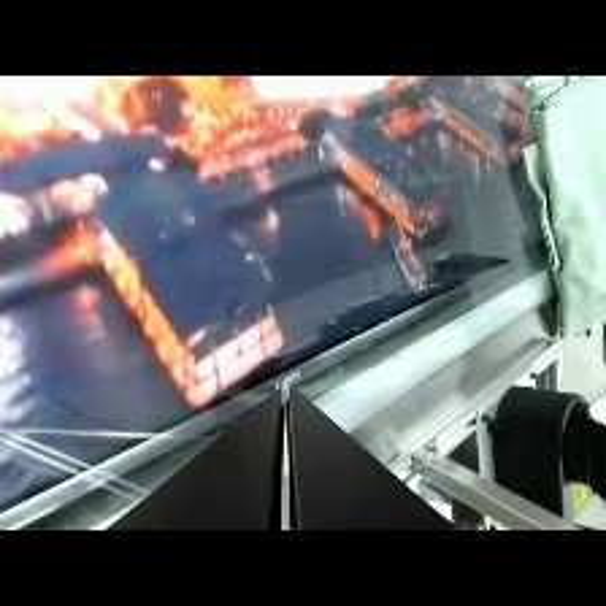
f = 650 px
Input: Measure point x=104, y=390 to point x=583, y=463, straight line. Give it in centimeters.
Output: The distance is about 49.3 cm.
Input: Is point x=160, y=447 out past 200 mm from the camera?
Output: Yes.
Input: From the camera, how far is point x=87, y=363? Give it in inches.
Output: Its depth is about 13.7 in.
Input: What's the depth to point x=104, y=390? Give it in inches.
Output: The camera is 14.1 in from point x=104, y=390.
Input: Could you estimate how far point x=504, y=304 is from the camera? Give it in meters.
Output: Looks like 0.726 m.
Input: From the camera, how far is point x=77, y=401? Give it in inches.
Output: Around 13.7 in.
